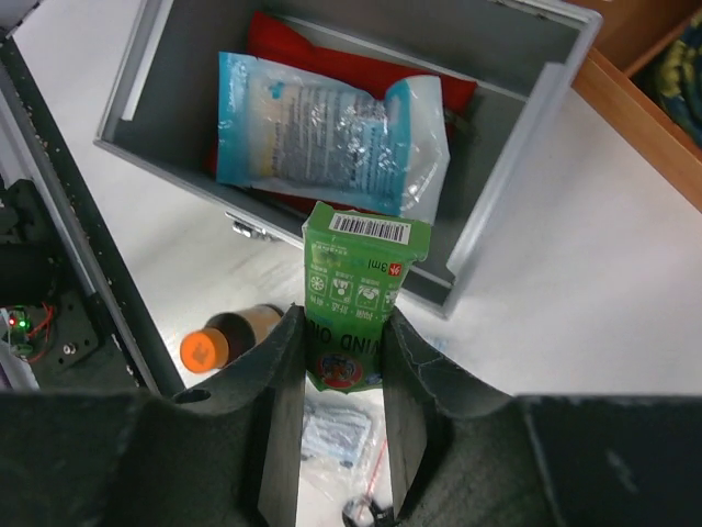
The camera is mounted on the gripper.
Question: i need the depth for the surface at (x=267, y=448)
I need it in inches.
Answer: ~2.5 in

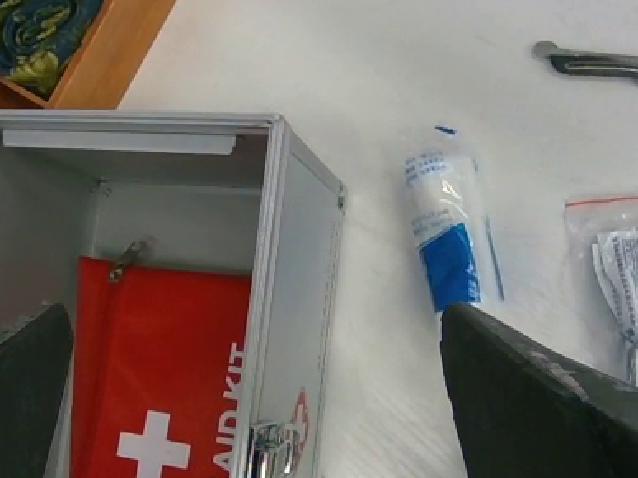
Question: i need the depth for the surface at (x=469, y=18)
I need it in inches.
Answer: ~13.5 in

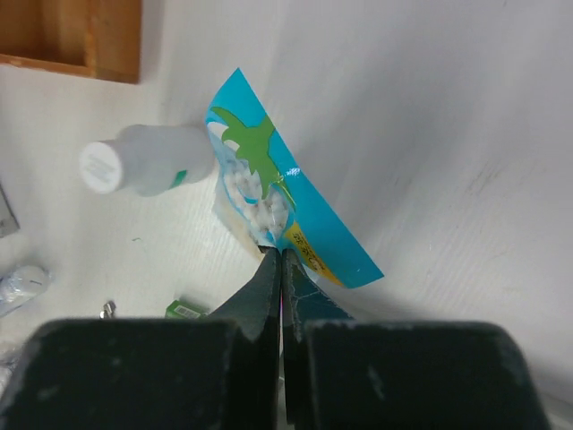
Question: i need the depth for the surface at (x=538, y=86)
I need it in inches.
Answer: ~8.3 in

